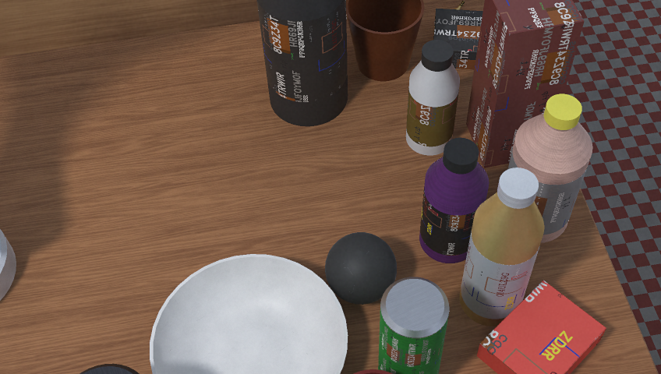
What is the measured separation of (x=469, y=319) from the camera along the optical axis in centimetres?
80.1

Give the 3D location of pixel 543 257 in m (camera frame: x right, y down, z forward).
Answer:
(0.207, 0.069, 0.837)

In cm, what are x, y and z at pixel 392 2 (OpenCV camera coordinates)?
(7.0, -20.7, 96.9)

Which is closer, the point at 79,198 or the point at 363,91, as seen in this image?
the point at 79,198

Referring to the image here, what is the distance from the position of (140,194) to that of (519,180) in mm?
415

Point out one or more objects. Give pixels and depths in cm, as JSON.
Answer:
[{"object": "box", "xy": [542, 336], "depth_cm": 75.7}, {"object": "can", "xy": [412, 326], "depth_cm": 65.0}]

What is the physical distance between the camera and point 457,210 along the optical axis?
763mm

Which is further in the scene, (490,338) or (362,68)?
(362,68)

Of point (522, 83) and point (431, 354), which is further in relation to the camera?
point (522, 83)

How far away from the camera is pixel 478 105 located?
88.0cm

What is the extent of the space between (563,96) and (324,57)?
0.246 metres

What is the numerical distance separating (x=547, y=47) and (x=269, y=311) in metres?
0.350

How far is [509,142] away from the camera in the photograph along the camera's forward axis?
876mm

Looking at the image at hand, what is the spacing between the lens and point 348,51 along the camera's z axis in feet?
3.314

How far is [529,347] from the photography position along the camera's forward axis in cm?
75.2

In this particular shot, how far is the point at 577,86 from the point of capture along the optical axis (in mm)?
1788

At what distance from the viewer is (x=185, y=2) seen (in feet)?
3.982

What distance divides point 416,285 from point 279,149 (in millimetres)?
306
